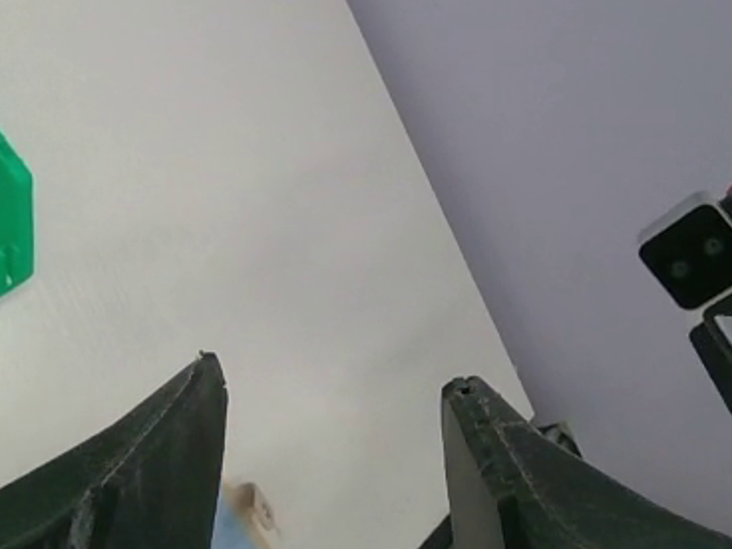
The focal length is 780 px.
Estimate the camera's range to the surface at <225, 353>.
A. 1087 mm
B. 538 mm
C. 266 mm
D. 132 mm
B. 538 mm
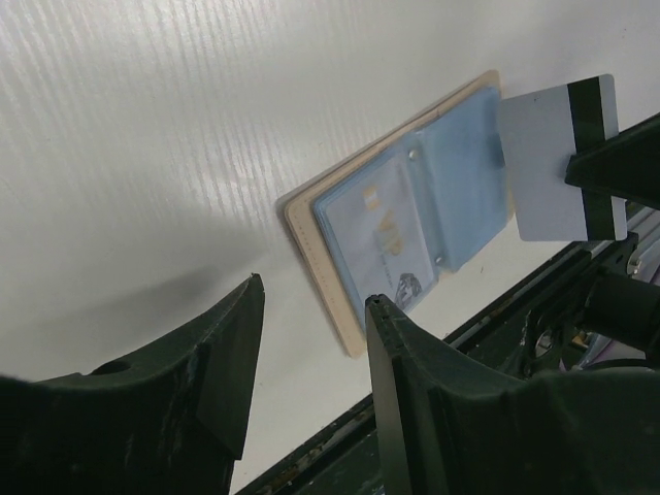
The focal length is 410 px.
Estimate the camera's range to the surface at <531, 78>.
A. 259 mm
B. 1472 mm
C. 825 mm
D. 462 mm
A. 259 mm
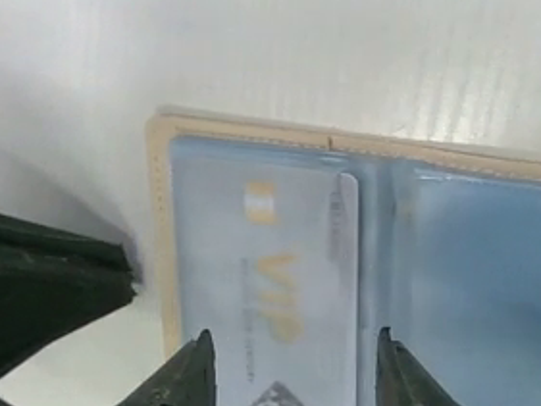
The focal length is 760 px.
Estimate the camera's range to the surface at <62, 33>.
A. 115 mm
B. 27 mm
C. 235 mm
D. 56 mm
C. 235 mm
